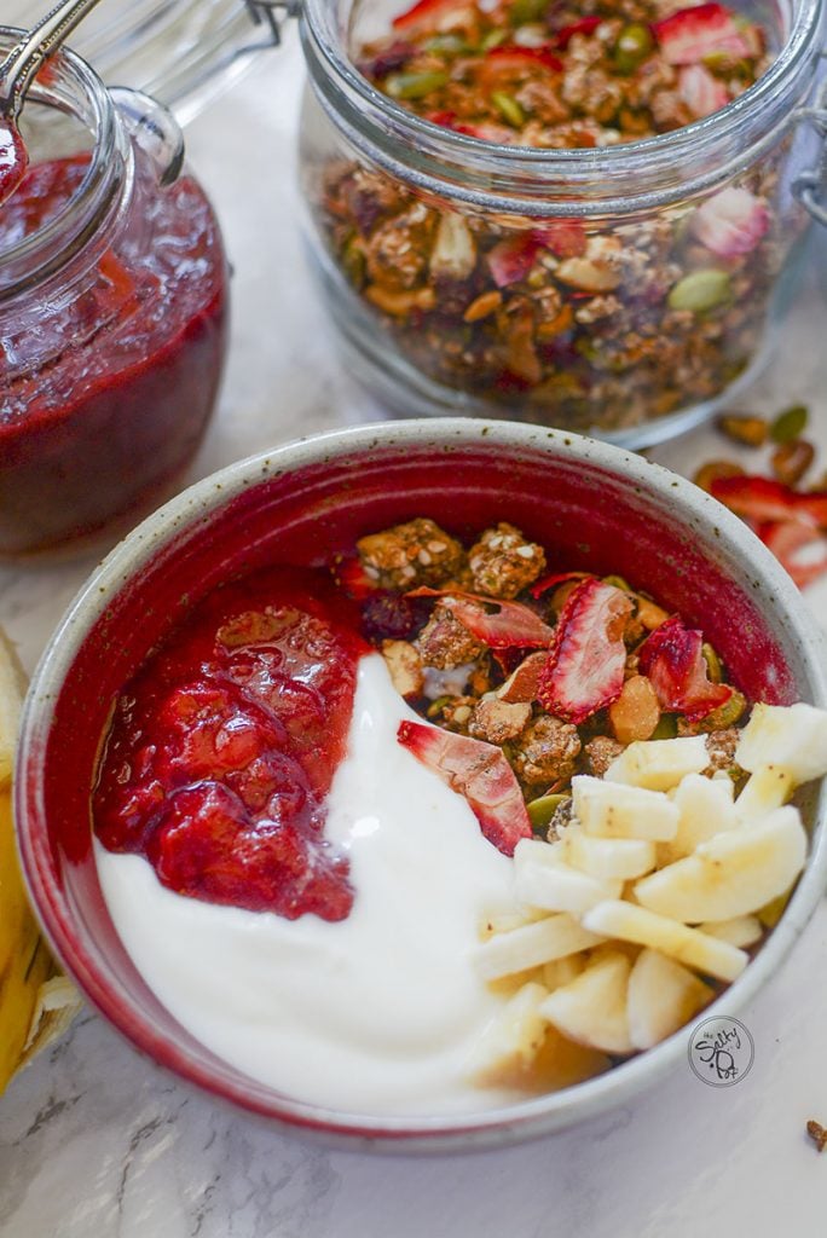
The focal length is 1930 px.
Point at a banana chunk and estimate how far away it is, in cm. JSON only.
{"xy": [729, 872], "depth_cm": 32.5}
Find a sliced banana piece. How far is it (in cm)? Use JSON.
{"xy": [668, 938], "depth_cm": 32.2}
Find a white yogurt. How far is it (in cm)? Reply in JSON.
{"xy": [357, 967], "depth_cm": 34.0}
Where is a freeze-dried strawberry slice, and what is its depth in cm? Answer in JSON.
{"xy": [497, 624], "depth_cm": 38.0}
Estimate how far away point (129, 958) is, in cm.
34.1
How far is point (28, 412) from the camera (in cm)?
37.3
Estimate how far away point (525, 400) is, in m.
0.42
